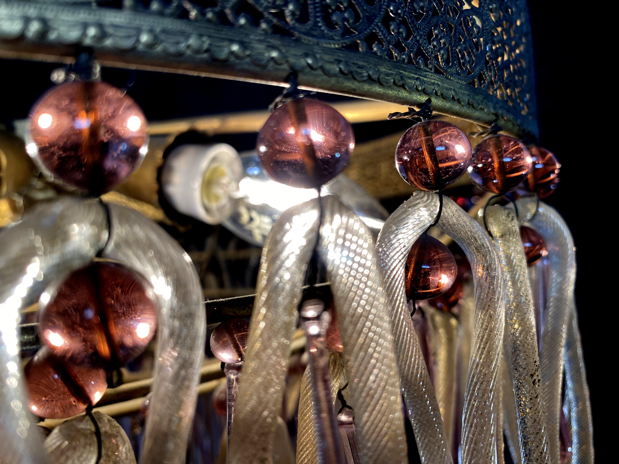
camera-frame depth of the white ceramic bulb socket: 304mm
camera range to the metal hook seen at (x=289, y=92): 165mm
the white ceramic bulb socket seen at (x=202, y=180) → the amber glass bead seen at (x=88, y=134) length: 156mm
